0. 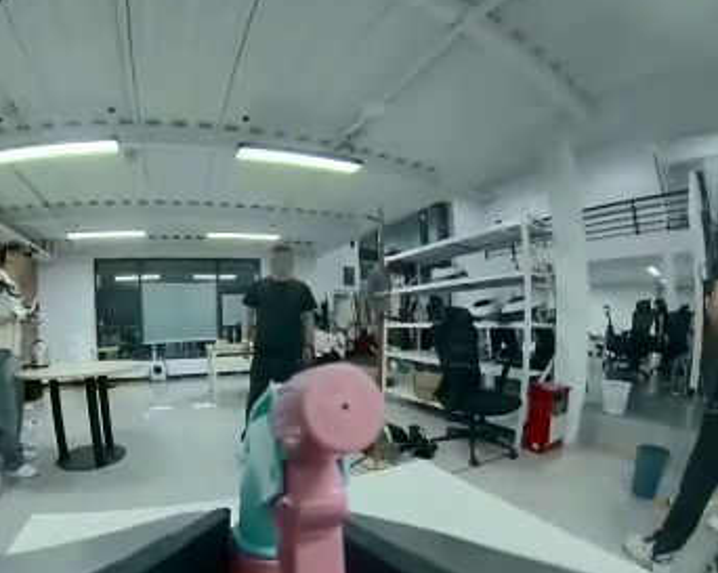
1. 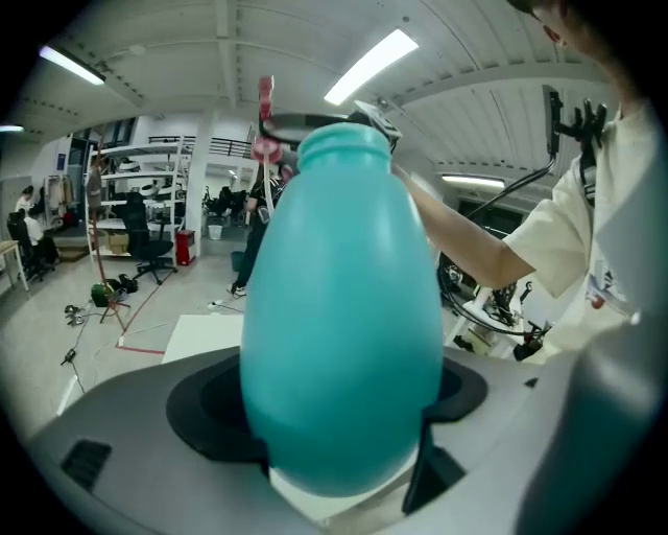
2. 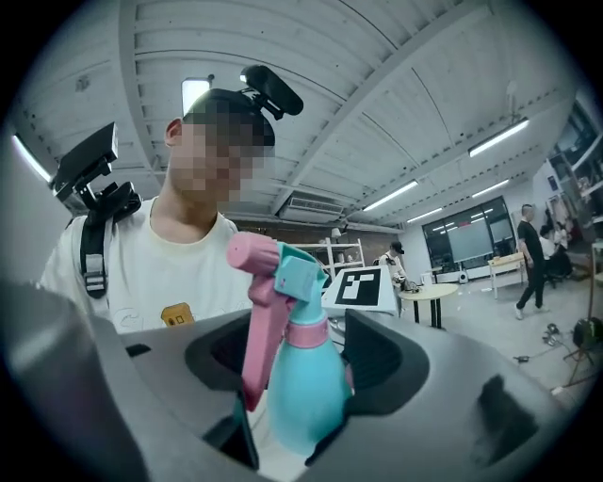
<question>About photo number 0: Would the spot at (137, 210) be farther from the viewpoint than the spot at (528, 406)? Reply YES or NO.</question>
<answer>YES</answer>
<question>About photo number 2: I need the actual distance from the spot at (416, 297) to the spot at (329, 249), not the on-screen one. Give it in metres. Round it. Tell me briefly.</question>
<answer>Around 1.8 m.</answer>
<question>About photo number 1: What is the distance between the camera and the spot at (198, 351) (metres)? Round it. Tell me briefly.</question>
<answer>That's 0.4 m.</answer>
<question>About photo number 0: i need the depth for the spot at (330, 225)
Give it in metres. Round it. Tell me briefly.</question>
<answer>I'd say 6.1 m.</answer>
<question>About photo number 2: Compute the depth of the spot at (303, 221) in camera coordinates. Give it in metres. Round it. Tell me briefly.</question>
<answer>Around 3.6 m.</answer>
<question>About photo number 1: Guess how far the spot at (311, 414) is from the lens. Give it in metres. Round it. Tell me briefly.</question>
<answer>About 0.1 m from the camera.</answer>
